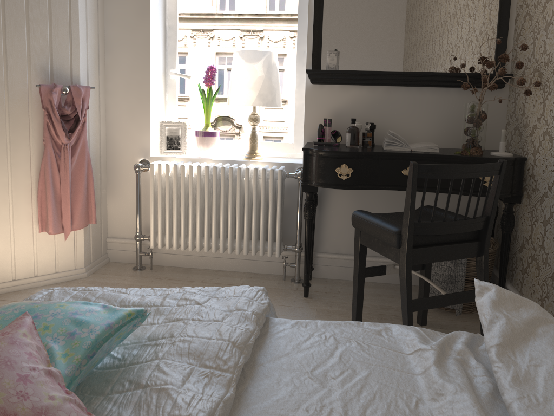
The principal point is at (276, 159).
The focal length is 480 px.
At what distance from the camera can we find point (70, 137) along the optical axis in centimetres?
263

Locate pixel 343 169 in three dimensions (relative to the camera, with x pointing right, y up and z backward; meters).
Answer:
(0.33, -0.05, -2.39)

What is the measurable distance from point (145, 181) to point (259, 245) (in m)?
0.84

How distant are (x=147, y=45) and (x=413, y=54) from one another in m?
1.56

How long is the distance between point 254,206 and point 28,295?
1284 mm

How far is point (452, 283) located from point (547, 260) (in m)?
0.49

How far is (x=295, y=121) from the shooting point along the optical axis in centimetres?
306

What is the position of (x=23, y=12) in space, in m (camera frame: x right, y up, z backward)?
(-1.31, 0.76, -2.46)

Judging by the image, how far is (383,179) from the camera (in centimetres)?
241

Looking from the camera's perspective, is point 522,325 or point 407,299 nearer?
point 522,325

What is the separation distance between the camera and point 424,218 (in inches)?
82.4

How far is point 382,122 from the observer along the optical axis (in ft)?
9.03

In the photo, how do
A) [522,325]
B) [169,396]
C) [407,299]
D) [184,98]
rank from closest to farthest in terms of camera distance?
1. [169,396]
2. [522,325]
3. [407,299]
4. [184,98]

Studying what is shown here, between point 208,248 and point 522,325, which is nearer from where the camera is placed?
point 522,325

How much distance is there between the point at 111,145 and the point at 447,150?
2.00 m

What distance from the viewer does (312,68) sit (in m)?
2.75

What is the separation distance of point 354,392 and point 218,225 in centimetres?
197

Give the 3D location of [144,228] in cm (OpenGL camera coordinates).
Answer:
(-84, -43, -303)

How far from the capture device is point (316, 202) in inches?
110

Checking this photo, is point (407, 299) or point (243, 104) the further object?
point (243, 104)

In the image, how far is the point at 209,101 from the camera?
2941 millimetres

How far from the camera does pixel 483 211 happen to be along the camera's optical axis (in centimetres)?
191

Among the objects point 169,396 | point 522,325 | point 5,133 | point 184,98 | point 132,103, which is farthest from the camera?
point 184,98
